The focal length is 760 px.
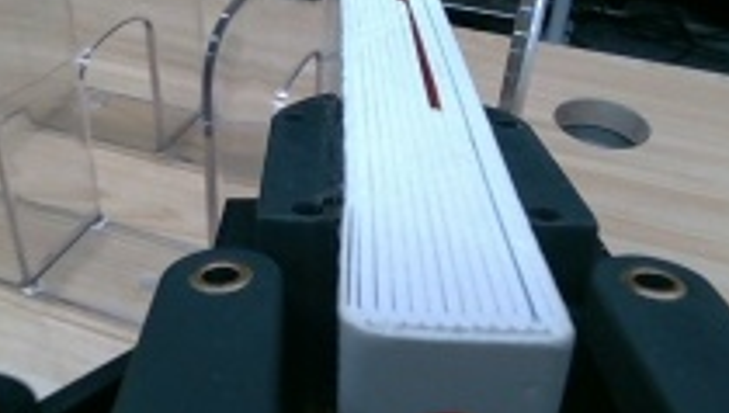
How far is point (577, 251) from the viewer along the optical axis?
81 mm

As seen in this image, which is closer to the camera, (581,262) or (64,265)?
(581,262)

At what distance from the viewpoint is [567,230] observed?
80 mm

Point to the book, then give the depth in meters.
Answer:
[432,227], 0.074 meters

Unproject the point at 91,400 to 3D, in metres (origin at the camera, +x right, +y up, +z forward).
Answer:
(-0.025, -0.018, 0.069)

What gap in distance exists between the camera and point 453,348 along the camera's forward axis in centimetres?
6.3

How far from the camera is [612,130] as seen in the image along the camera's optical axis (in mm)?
401

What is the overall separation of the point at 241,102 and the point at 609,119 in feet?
0.817

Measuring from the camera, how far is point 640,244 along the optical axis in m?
0.328

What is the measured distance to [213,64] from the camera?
197mm

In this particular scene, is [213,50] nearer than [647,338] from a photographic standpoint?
No

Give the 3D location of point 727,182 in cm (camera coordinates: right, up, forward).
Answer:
(17.3, 1.2, 36.8)

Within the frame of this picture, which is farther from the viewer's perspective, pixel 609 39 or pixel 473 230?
pixel 609 39

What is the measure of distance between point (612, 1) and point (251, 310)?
202.3cm

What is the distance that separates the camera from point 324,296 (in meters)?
0.082

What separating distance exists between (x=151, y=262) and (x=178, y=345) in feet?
0.819

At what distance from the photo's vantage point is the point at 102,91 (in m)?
0.401
